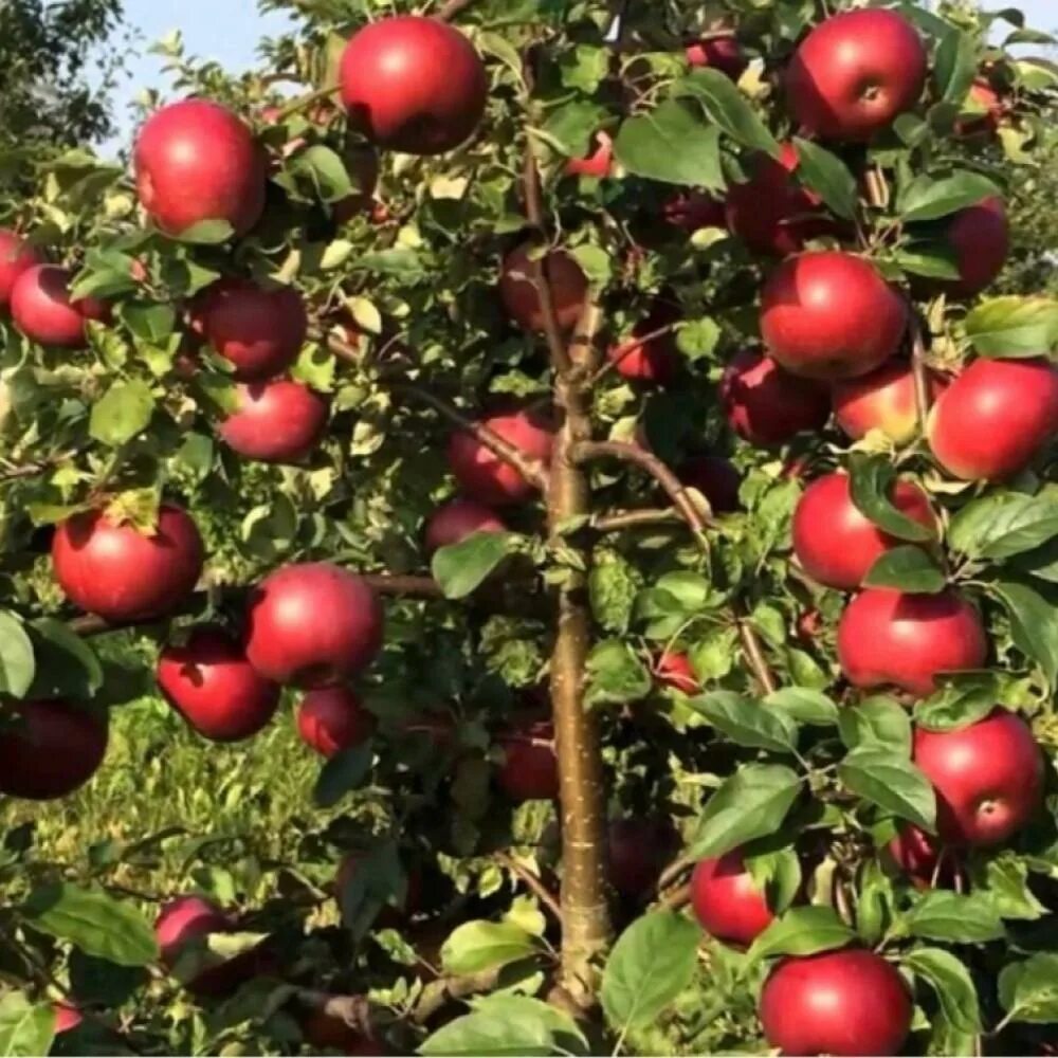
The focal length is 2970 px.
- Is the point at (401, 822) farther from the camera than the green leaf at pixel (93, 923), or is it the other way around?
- It's the point at (401, 822).
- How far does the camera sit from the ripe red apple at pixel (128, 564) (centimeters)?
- It's about 159.7 centimeters away.
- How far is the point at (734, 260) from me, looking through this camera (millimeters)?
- I'd say 1871 millimeters.
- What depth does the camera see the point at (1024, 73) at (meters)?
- 1.833 meters, roughly.
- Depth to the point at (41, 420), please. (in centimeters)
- 161.9 centimeters, roughly.
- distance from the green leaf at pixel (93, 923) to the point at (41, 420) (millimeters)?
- It comes to 294 millimeters.
